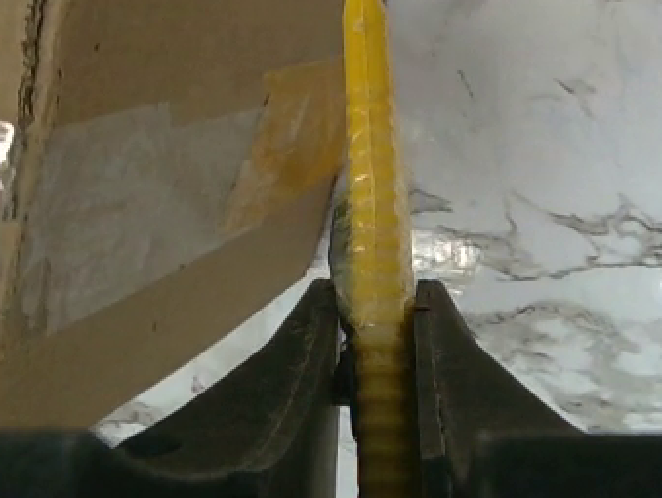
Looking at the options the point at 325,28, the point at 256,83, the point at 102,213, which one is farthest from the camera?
the point at 325,28

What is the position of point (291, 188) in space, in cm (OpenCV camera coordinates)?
(-1.3, -2.2, 27.6)

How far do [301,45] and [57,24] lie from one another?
0.345 ft

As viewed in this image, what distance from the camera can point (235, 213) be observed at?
24.4 cm

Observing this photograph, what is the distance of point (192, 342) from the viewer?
0.864 ft

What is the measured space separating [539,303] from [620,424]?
0.058 meters

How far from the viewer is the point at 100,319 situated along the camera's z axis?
0.200 metres

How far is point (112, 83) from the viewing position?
15.6 cm

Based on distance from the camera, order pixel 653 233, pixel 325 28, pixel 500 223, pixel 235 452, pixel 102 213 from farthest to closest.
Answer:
pixel 500 223 > pixel 653 233 > pixel 325 28 > pixel 102 213 > pixel 235 452

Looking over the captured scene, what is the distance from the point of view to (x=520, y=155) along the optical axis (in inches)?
11.25

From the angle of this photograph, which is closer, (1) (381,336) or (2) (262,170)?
(1) (381,336)

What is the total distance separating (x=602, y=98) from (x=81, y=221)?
0.613ft

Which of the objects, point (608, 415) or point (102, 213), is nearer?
point (102, 213)

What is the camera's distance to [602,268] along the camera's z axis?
28.6 cm

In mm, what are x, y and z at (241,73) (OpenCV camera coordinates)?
(-24, -47, 204)

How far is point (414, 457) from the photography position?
11.4 cm

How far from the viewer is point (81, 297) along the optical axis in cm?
18.7

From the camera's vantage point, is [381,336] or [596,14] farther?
[596,14]

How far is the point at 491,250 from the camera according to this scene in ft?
0.987

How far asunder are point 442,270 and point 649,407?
0.097 m

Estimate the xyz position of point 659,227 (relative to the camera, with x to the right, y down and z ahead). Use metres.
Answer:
(0.121, -0.008, 0.273)

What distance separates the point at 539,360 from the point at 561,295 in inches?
1.14

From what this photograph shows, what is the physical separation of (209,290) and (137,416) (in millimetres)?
165
